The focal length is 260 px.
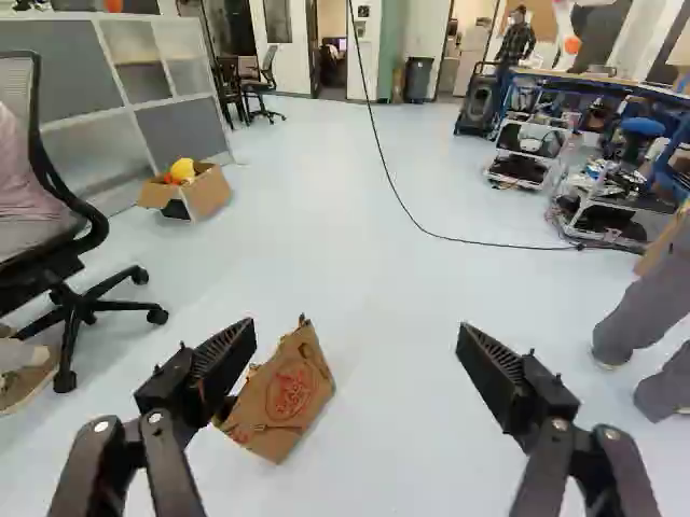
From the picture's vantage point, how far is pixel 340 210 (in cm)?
215.1

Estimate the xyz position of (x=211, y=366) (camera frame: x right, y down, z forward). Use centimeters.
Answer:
(-7.2, 4.9, 12.8)

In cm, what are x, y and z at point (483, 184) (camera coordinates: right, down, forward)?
(137.0, -89.5, 272.6)

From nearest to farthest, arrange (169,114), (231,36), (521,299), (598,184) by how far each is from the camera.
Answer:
1. (521,299)
2. (598,184)
3. (169,114)
4. (231,36)

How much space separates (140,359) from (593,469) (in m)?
1.433

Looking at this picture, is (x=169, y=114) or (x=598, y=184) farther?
(x=169, y=114)

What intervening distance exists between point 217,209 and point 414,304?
5.700ft

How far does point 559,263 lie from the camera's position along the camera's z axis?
1.699 m

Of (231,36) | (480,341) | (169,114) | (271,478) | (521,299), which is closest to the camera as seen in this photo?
(480,341)

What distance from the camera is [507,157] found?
2.835m

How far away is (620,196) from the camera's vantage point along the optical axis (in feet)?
6.263

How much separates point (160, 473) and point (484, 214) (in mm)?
2485

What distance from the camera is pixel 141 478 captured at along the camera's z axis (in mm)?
767

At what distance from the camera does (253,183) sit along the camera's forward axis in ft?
8.250

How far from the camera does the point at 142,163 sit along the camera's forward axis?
2040 millimetres

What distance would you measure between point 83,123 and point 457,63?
7965mm

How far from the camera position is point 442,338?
47.22 inches

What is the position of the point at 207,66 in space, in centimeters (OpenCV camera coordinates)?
(-122.9, -169.4, 211.8)

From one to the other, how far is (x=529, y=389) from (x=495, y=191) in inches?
116.15

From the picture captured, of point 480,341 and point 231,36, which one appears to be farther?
point 231,36

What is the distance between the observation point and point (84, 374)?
1.012 metres

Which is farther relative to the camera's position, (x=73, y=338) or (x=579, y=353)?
(x=579, y=353)

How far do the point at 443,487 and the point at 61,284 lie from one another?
5.243ft
